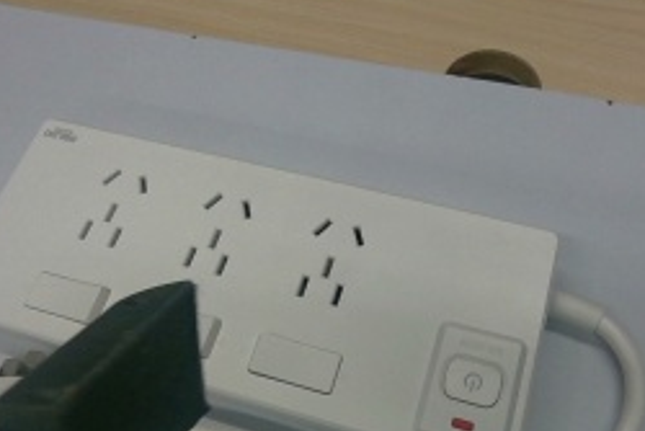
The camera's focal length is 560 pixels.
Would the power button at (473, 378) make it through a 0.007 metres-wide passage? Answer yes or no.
no

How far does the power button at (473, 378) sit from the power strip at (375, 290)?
roughly 0.044 metres

